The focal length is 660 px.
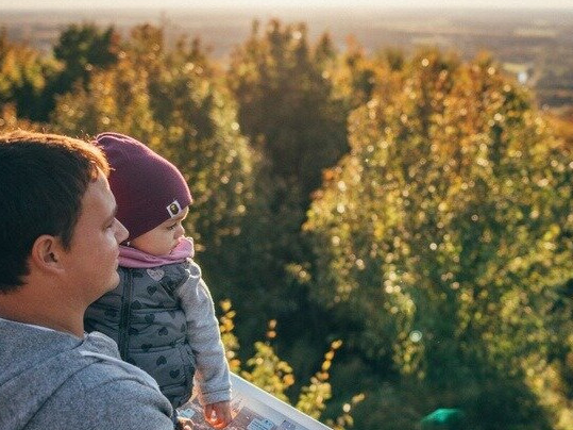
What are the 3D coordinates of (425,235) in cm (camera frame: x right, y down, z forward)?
(229, 34, 1059)

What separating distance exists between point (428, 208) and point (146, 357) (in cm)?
837

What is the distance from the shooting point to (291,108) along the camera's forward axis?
21.5 meters

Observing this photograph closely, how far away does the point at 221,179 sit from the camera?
46.5ft

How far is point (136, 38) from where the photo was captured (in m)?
16.0

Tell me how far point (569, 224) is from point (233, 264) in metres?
7.09

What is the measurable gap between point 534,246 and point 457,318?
1756mm

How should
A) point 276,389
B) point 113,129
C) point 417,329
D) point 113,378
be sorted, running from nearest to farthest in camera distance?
1. point 113,378
2. point 276,389
3. point 417,329
4. point 113,129

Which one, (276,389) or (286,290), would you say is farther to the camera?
(286,290)

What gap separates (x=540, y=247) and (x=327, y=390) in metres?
5.98

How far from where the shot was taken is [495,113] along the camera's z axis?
10.4 meters

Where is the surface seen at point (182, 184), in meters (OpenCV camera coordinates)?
(-0.40, -0.12, 2.68)

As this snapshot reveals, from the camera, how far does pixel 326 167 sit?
21059 mm

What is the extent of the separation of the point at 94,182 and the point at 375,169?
10032 mm

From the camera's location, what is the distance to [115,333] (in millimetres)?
2649

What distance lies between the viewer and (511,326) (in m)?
10.5

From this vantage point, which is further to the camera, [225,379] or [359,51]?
[359,51]

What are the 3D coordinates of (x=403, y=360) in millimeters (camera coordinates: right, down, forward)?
(2043, 2528, 11258)

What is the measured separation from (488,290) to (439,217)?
1458 mm

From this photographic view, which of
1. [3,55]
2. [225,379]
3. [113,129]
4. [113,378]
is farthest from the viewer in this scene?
[3,55]

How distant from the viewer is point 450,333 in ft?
35.4

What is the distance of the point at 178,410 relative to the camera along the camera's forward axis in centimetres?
273

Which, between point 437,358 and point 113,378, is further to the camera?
point 437,358
